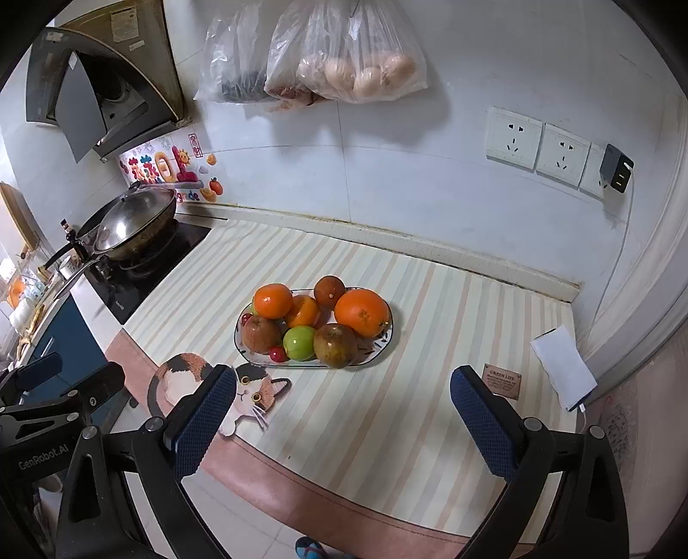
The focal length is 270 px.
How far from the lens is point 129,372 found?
1.419 feet

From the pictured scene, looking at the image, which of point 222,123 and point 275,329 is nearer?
point 275,329

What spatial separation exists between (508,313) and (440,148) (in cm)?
33.2

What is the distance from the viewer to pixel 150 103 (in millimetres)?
405

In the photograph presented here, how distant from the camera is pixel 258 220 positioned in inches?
28.47

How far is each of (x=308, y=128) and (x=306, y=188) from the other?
0.495 ft

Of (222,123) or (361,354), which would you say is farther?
(222,123)

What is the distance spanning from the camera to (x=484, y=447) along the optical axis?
76 millimetres

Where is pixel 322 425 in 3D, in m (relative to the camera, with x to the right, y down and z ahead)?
(-0.029, 0.197, 0.358)

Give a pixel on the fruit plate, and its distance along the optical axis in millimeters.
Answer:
(366, 352), 420 millimeters

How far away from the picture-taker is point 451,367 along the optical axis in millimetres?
395

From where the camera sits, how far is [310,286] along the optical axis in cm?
54.5

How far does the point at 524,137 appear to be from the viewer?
29.0 centimetres

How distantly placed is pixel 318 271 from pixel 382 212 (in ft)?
0.615

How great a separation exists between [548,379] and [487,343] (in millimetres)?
141

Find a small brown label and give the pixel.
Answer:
(502, 382)

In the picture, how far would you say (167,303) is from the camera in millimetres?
558

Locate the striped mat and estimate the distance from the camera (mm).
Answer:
[387,430], 343 mm

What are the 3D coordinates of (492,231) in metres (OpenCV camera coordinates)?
(0.293, -0.119, 0.449)
